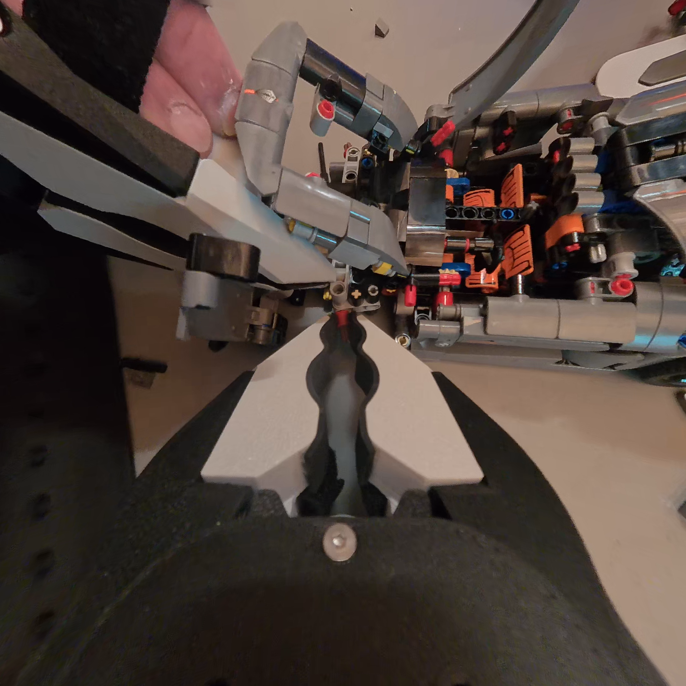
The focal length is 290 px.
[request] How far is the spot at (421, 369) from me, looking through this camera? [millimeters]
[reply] About 96 mm
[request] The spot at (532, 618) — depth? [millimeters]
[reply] About 42 mm
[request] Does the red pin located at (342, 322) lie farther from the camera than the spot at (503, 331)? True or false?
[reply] True
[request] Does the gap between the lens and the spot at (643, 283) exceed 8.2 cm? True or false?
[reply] True
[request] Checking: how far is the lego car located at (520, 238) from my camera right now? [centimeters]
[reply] About 12 cm
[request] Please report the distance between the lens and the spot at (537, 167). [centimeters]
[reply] About 13 cm
